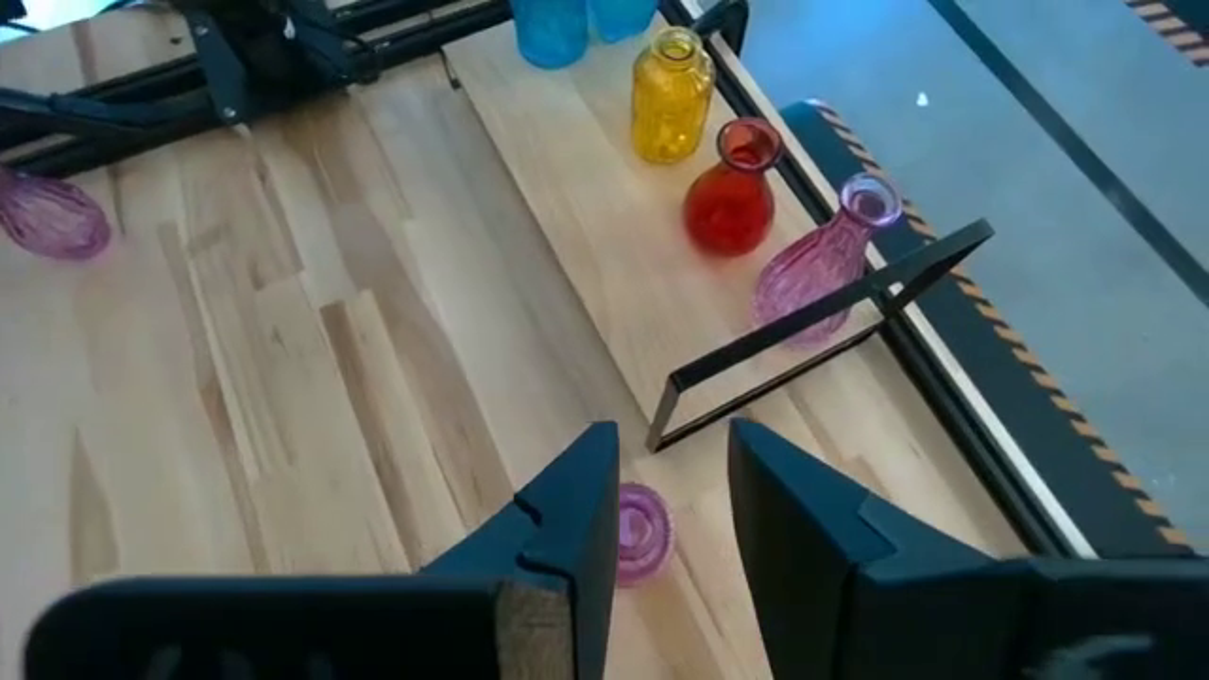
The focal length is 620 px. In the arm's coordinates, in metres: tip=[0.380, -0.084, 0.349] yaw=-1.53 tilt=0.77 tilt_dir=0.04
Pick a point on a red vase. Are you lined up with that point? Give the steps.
Red vase: pixel (728, 201)
Where the gripper would land, going straight down: (639, 554)
Offset right in the picture ≈ 0.066 m
Offset up in the picture ≈ 0.235 m
Picture right, in the arm's axes = (cos(yaw), sin(yaw)) = (cos(-1.53), sin(-1.53)) = (0.041, -0.999)
Picture up, in the arm's axes = (-sin(yaw), cos(yaw)) = (0.999, 0.041)
Move = offset right × picture right + offset up × picture up = 0.066 × (0.041, -0.999) + 0.235 × (0.999, 0.041) = (0.237, -0.056) m
Goal = tip + move = (0.380, -0.084) + (0.237, -0.056) = (0.617, -0.140) m
Distance to move = √(0.237² + (-0.056)²) = 0.244 m
Lined up (within 0.02 m)? 0.244 ≥ 0.02, so no
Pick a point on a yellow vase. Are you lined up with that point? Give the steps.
Yellow vase: pixel (673, 67)
Where the gripper would land, going straight down: (639, 554)
Offset right in the picture ≈ 0.027 m
Offset up in the picture ≈ 0.322 m
Picture right, in the arm's axes = (cos(yaw), sin(yaw)) = (cos(-1.53), sin(-1.53)) = (0.041, -0.999)
Picture up, in the arm's axes = (-sin(yaw), cos(yaw)) = (0.999, 0.041)
Move = offset right × picture right + offset up × picture up = 0.027 × (0.041, -0.999) + 0.322 × (0.999, 0.041) = (0.323, -0.014) m
Goal = tip + move = (0.380, -0.084) + (0.323, -0.014) = (0.703, -0.098) m
Distance to move = √(0.323² + (-0.014)²) = 0.323 m
Lined up (within 0.02 m)? 0.323 ≥ 0.02, so no
